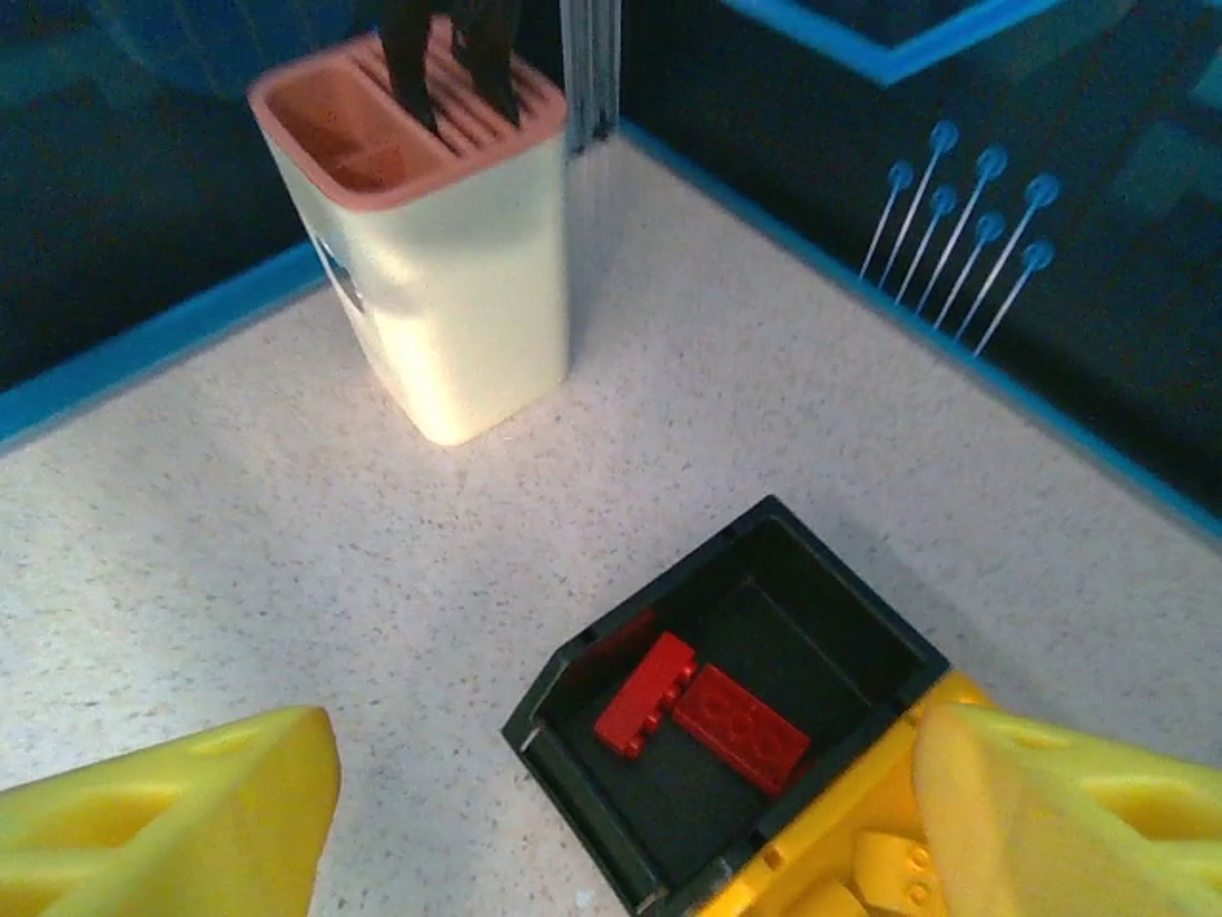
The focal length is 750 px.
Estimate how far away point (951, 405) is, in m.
0.527
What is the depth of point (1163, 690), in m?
0.418
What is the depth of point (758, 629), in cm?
43.5
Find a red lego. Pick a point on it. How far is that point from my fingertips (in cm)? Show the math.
Where the fingertips would meet: at (624, 743), depth ~ 9.3 cm
Red lego: at (718, 711), depth ~ 38.9 cm
Ahead = object depth - fingertip depth = 38.9 - 9.3 = 29.6 cm
Right of the fingertips ~ 5.3 cm
Down from the fingertips ~ 9.3 cm
Straight-line distance = sqrt(ahead**2 + right**2 + down**2) = sqrt(29.6**2 + 5.3**2 + 9.3**2) = 31.5 cm
